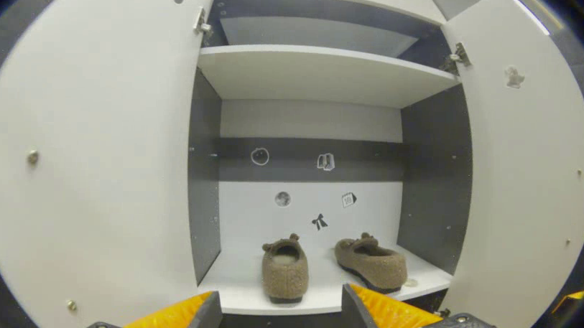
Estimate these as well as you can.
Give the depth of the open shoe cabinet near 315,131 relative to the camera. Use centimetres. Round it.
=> About 58 cm from the camera.
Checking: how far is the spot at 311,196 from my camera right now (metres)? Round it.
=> The depth is 0.57 m.
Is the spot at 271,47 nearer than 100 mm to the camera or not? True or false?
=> False.
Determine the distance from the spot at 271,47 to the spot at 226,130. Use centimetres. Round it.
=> Estimated: 28 cm.
